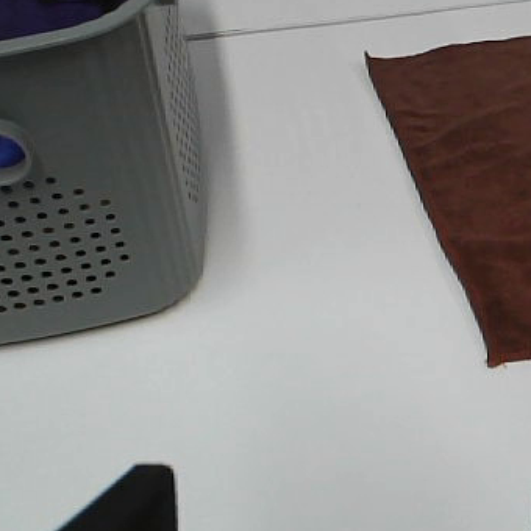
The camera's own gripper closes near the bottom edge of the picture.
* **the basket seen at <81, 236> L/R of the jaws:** Left.
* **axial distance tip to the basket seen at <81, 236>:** 30.4 cm.
